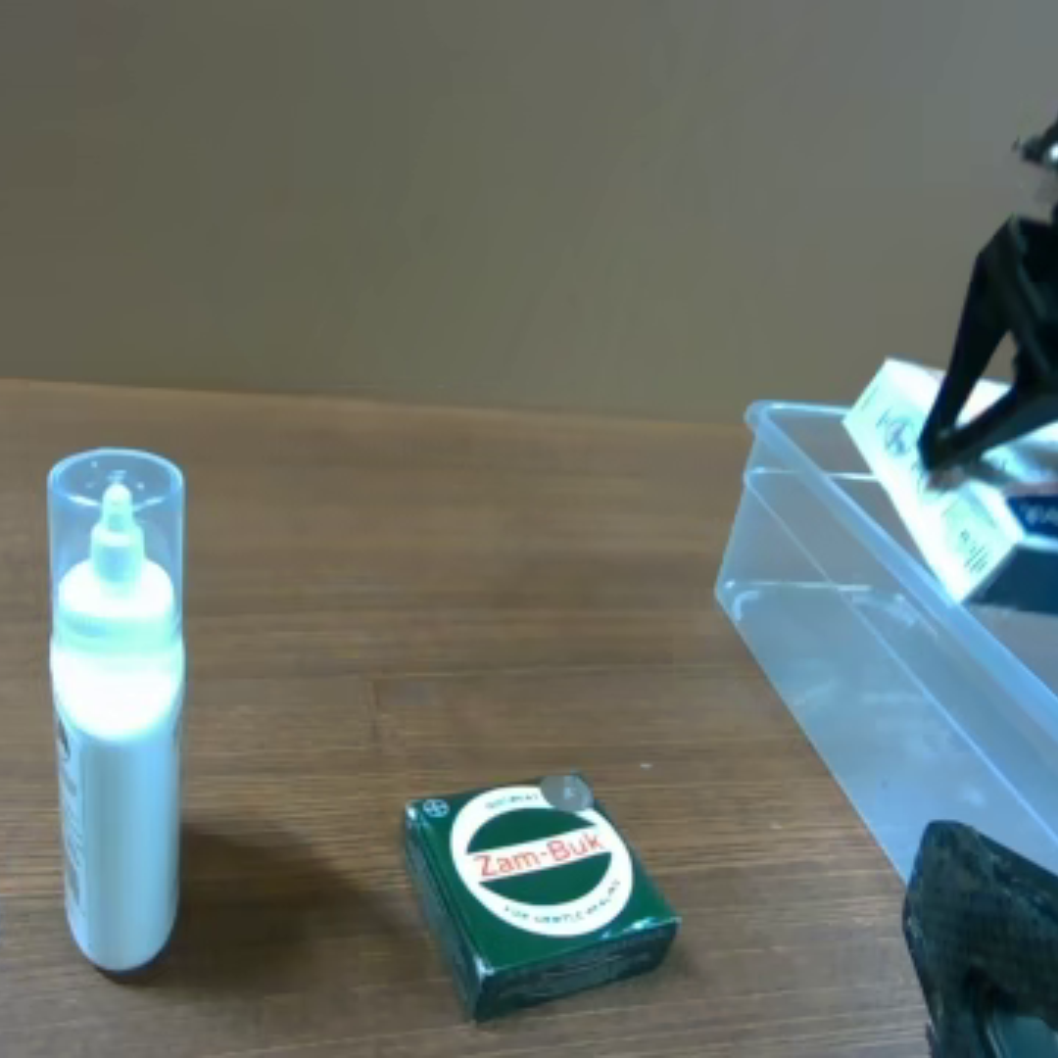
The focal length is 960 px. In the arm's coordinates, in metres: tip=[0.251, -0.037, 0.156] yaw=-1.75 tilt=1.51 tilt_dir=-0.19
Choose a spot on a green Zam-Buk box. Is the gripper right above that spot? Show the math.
Green Zam-Buk box: at (553, 924)
Where the gripper would land: below the picture
Offset right in the picture ≈ 0.051 m
Offset up in the picture ≈ 0.112 m
Picture right, in the arm's axes = (cos(yaw), sin(yaw)) = (cos(-1.75), sin(-1.75)) = (-0.178, -0.984)
Picture up, in the arm's axes = (-sin(yaw), cos(yaw)) = (0.984, -0.178)
Move = offset right · picture right + offset up · picture up = 0.051 · (-0.178, -0.984) + 0.112 · (0.984, -0.178) = (0.101, -0.070) m
New position = tip + move = (0.251, -0.037) + (0.101, -0.070) = (0.352, -0.107) m
Distance to move = √(0.101² + (-0.070)²) = 0.123 m
Lined up (within 0.02 m)? 0.123 ≥ 0.02, so no
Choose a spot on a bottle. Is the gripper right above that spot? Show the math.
Bottle: at (116, 489)
Where the gripper would land: below the picture
Offset right in the picture ≈ -0.069 m
Offset up in the picture ≈ 0.117 m
Picture right, in the arm's axes = (cos(yaw), sin(yaw)) = (cos(-1.75), sin(-1.75)) = (-0.178, -0.984)
Picture up, in the arm's axes = (-sin(yaw), cos(yaw)) = (0.984, -0.178)
Move = offset right · picture right + offset up · picture up = -0.069 · (-0.178, -0.984) + 0.117 · (0.984, -0.178) = (0.127, 0.047) m
New position = tip + move = (0.251, -0.037) + (0.127, 0.047) = (0.378, 0.010) m
Distance to move = √(0.127² + 0.047²) = 0.135 m
Lined up (within 0.02 m)? 0.135 ≥ 0.02, so no
